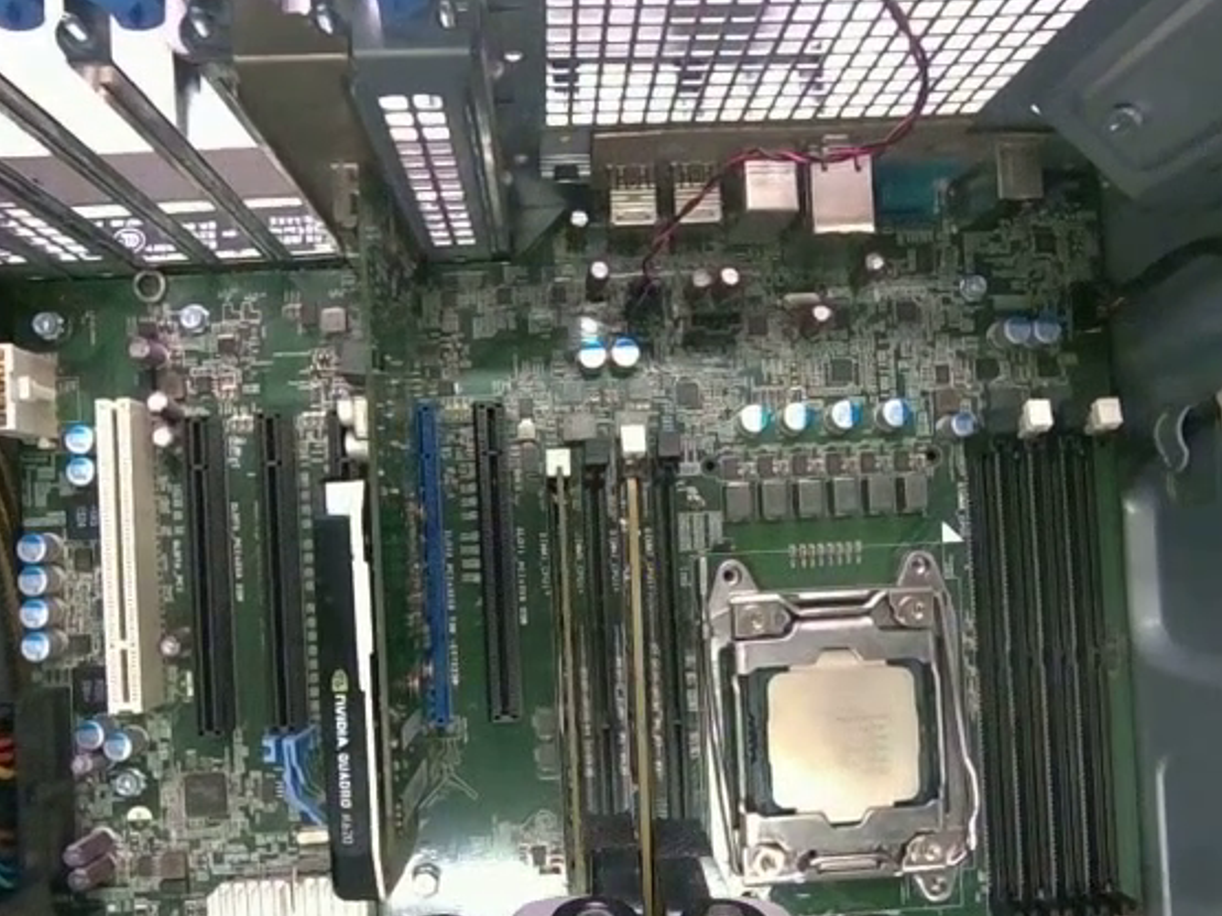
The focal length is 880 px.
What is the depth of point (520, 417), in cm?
25.4
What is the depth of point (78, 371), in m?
0.249
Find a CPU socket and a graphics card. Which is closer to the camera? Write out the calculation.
CPU socket: at (844, 738), depth ≈ 24.8 cm
Graphics card: at (348, 707), depth ≈ 18.2 cm
Comparison: 18.2 < 24.8
Closer: graphics card
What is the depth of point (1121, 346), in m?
0.257
